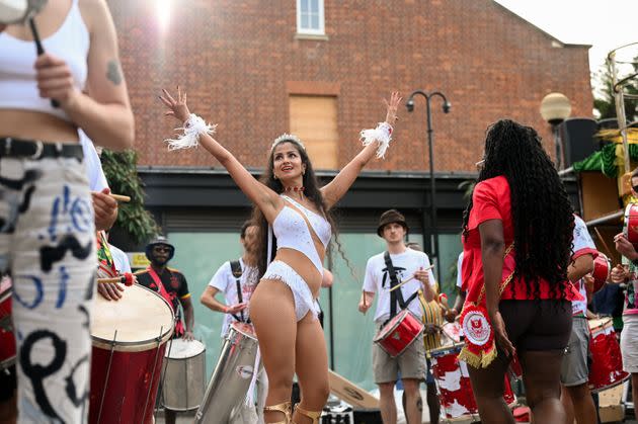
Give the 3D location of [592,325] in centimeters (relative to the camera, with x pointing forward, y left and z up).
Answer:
(798, -246, -102)

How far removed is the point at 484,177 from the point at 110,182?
456 inches

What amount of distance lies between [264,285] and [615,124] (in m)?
14.4

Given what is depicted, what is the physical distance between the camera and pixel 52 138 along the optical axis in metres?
2.40

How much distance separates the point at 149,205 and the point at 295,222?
1210 centimetres

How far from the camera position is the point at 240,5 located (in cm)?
2236

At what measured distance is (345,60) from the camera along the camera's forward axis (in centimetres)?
2248

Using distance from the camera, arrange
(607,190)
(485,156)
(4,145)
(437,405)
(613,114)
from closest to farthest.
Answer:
(4,145), (485,156), (437,405), (607,190), (613,114)

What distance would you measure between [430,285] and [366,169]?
1066 centimetres

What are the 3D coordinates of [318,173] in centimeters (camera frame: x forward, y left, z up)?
(1870, 1, 81)

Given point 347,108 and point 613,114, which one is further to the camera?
point 613,114

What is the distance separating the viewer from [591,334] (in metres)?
7.86

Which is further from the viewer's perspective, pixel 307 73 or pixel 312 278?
pixel 307 73

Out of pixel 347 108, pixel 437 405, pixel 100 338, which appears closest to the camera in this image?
pixel 100 338

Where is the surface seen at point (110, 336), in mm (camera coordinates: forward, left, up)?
(3973, 931, -557)

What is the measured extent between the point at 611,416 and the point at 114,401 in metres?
7.77

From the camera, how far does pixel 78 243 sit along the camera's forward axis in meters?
2.35

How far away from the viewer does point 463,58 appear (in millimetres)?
23484

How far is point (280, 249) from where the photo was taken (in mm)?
5586

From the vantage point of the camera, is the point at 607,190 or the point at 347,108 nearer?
the point at 607,190

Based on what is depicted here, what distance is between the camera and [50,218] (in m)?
2.31

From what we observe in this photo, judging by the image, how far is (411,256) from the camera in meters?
9.93

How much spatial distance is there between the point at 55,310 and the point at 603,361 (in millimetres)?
6392
